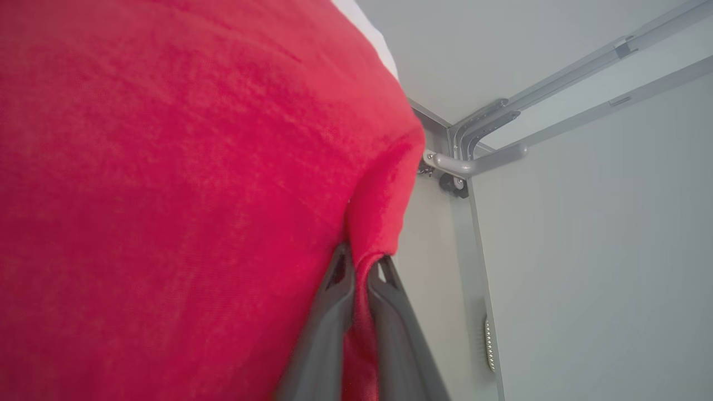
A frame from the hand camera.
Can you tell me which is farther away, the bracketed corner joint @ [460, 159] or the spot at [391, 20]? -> My answer is the bracketed corner joint @ [460, 159].
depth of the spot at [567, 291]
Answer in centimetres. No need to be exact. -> The depth is 53 centimetres.
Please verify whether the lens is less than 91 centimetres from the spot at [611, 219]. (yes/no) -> yes
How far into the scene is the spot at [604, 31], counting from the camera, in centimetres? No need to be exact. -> Around 50 centimetres.
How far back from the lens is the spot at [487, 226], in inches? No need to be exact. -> Looks like 27 inches.
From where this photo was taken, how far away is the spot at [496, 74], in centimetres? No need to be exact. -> Looks like 63 centimetres.
